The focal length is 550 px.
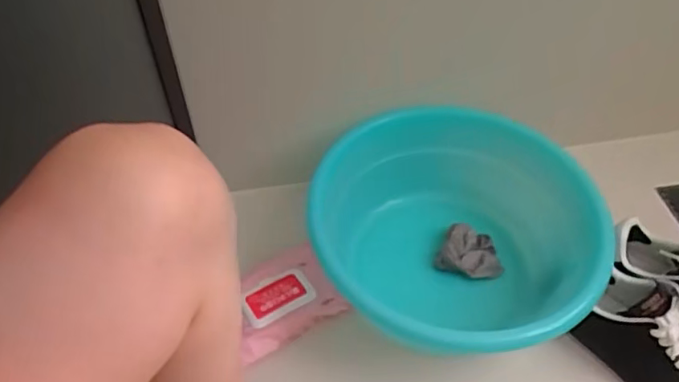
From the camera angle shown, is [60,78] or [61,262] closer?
[61,262]

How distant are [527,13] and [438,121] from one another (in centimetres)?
19.1

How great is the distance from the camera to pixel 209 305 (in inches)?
13.64

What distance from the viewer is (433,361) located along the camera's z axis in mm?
745

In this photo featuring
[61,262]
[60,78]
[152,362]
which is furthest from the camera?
[60,78]

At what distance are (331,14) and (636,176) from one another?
2.222ft

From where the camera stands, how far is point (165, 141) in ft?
1.077

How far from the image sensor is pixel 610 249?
670 mm

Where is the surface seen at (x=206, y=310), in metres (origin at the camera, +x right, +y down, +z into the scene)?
(-0.084, 0.076, 0.348)

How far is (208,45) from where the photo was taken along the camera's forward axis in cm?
74.6

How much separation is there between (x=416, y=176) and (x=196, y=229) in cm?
57.8

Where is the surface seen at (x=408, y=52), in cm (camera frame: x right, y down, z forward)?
(9.8, -19.8, 78.9)

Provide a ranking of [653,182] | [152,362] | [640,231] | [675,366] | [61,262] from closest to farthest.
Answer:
1. [61,262]
2. [152,362]
3. [675,366]
4. [640,231]
5. [653,182]

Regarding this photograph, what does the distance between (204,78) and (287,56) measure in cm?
18.0

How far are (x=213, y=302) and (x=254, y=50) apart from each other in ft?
1.532

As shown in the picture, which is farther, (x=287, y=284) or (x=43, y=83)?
(x=287, y=284)

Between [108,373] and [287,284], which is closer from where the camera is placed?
[108,373]

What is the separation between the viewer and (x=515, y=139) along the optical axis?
0.775m

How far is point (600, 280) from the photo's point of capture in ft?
2.101

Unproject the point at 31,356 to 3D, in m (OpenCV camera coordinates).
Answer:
(-0.165, 0.089, 0.296)

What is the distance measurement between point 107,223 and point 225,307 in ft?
0.358

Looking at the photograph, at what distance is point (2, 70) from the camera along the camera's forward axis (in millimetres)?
582

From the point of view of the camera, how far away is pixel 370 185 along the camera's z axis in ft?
2.746
